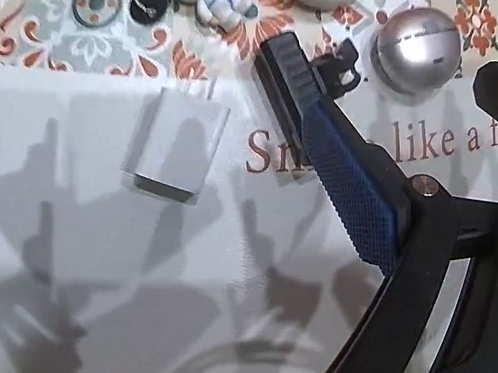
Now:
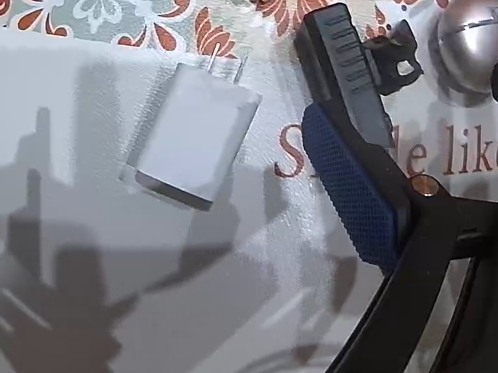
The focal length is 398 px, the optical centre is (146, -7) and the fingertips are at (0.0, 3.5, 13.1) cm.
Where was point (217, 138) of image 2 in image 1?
[197, 145]
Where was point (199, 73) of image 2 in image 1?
[179, 94]
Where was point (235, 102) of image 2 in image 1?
[210, 115]
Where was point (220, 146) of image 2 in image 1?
[201, 151]
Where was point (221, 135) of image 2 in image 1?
[201, 142]
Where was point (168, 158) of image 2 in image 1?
[160, 163]
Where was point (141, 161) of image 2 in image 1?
[138, 168]
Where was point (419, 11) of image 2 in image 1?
[361, 29]
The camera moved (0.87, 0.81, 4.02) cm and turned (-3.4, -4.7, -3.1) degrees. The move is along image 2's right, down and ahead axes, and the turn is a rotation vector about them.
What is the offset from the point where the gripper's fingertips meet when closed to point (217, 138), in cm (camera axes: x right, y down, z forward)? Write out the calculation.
In image 1: (197, 145)
Lens distortion: too large to triangulate
Estimated depth ≈ 14.3 cm
Right of the camera ≈ 2.7 cm
Down from the camera ≈ 5.5 cm
From the fingertips = (right, down, depth) - fingertips = (2.7, 5.5, 14.3) - (0.0, 3.5, 13.1) = (2.7, 2.0, 1.2) cm
Would closing now pinch that exact spot? no
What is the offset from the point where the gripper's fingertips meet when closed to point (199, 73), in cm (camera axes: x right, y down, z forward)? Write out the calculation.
In image 1: (179, 94)
Lens distortion: small
With the camera's turn undone = (179, 94) rotated by (3.4, 4.7, 3.1) degrees = (207, 73)
Parallax in x = 207 - 199 = 8 px, too small to triangulate
Estimated depth ≈ 15.2 cm
Right of the camera = (x - centre x) · depth / focal length = (199 - 146) · 15.2 / 398 = 2.0 cm
Down from the camera = (y - centre y) · depth / focal length = (73 - (-7)) · 15.2 / 398 = 3.1 cm
From the fingertips = (right, down, depth) - fingertips = (2.0, 3.1, 15.2) - (0.0, 3.5, 13.1) = (2.0, -0.4, 2.1) cm
Would closing now pinch that exact spot? no
